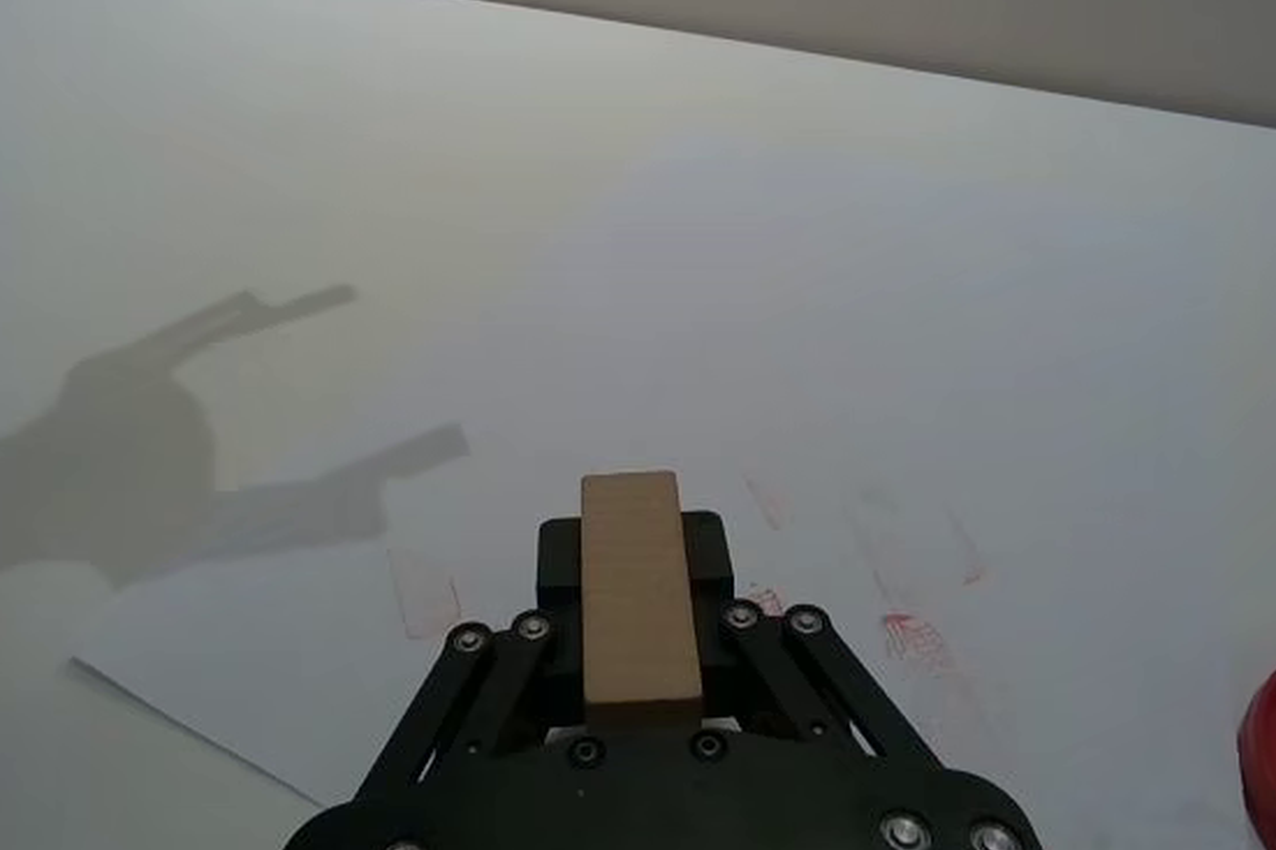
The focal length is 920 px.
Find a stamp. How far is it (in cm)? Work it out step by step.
Location: (638, 591)
Edge pixels: (581, 595), (690, 592)
Span in pixels = √((690 − 581)² + (595 − 592)²) = 109 px
Real span ≈ 1.7 cm
Depth = focal length × real span / span in pixels = 920 × 1.7 / 109 = 14.3 cm
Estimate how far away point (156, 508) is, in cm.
21.7
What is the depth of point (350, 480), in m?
0.223
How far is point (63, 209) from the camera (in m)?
0.341
